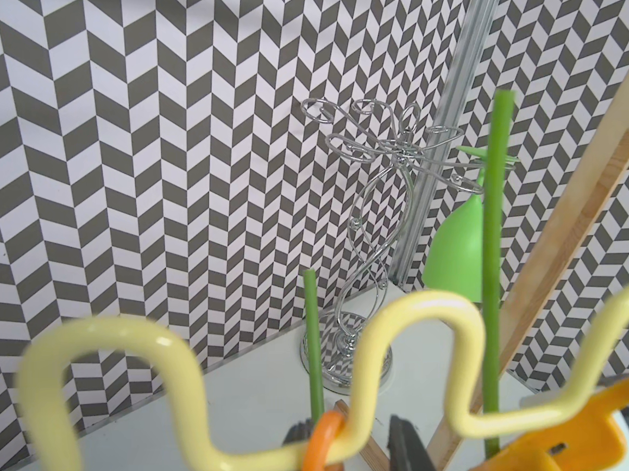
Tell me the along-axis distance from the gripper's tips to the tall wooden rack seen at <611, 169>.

It's 145mm.

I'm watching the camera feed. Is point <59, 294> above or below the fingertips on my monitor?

In the picture, point <59, 294> is above the fingertips.

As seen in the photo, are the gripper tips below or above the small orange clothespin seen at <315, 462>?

In the photo, the gripper tips are above the small orange clothespin seen at <315, 462>.

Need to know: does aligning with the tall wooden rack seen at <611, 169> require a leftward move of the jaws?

No.

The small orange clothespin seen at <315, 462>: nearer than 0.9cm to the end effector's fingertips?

No.

